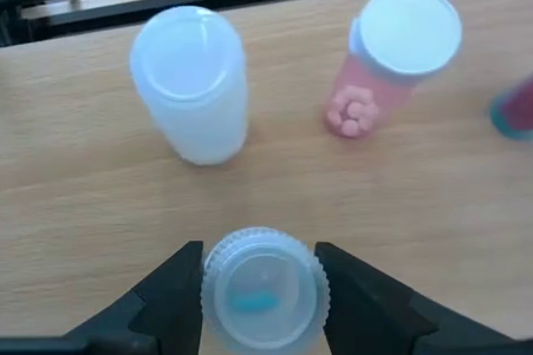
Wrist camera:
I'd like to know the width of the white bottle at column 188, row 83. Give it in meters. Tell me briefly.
The white bottle at column 188, row 83: about 0.032 m.
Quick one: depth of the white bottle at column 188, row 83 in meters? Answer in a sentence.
It's 0.103 m away.
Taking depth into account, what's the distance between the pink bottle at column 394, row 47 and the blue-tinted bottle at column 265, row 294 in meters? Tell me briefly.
Around 0.071 m.
